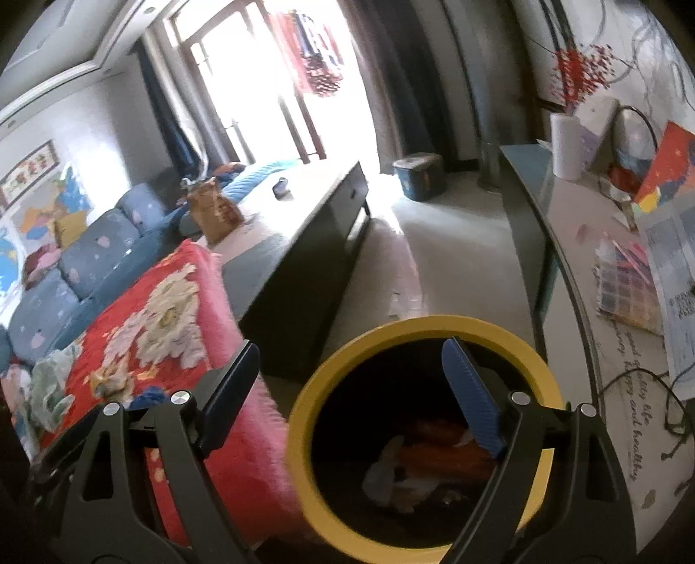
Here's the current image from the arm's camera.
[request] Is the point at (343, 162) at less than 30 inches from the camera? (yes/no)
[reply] no
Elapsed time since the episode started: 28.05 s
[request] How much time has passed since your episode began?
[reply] 28.05 seconds have passed since the episode began.
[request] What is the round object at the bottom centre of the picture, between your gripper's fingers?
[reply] It is a black bin with a yellow rim and some rubbish inside.
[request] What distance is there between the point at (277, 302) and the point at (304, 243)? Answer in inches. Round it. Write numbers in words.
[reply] nine inches
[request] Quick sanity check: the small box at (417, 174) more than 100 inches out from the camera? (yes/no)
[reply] no
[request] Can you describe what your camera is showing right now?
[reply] A tilted view of a bright, lived-in living room, with a blue sofa, a red floral cloth, a long table and a cabinet top with various items, and a yellow-rimmed bin between your gripper's dark fingers.
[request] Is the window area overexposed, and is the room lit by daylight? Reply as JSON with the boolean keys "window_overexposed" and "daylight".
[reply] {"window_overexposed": true, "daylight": true}
